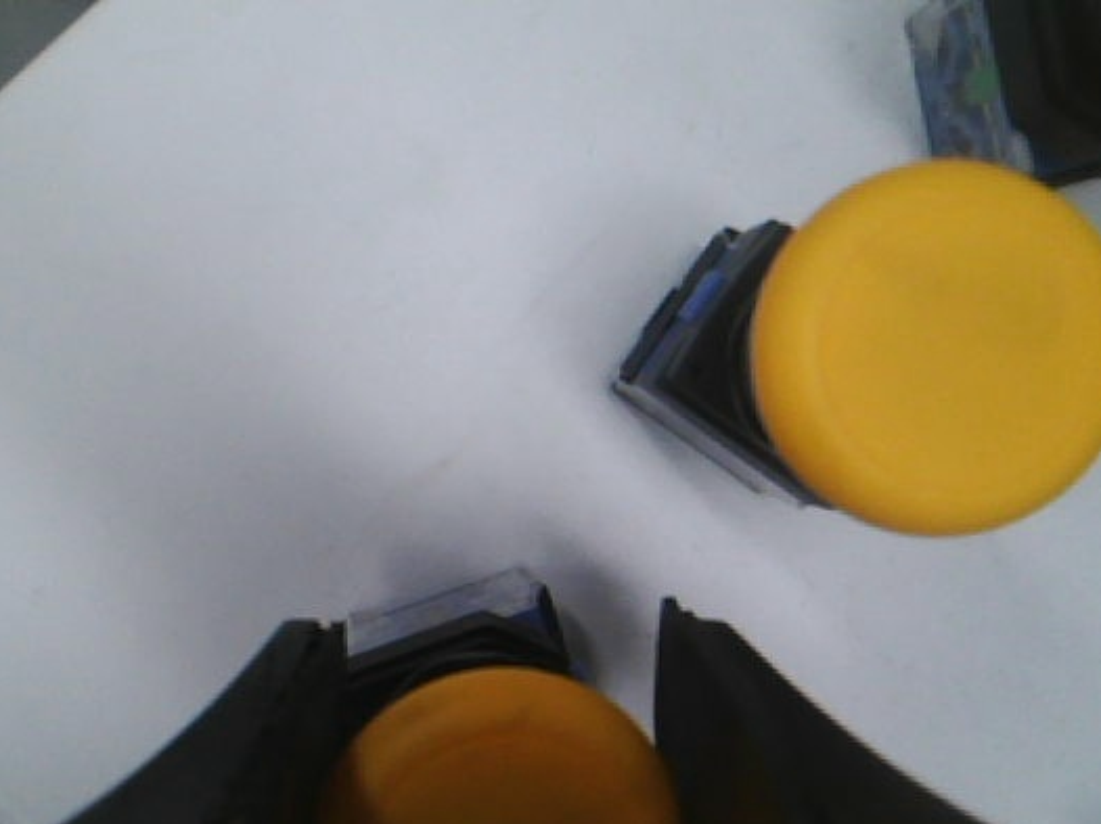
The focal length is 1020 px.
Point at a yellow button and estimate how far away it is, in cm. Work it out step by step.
Location: (945, 318)
Edge pixels: (941, 162), (941, 532)
Size in the image = 532 - 162 = 370 px
Physical size ≈ 3.7 cm
Depth = focal length * physical size / size in the image = 1020 * 3.7 / 370 = 10.2 cm
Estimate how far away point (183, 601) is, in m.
0.174
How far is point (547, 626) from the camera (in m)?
0.149
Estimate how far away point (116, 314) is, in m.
0.172
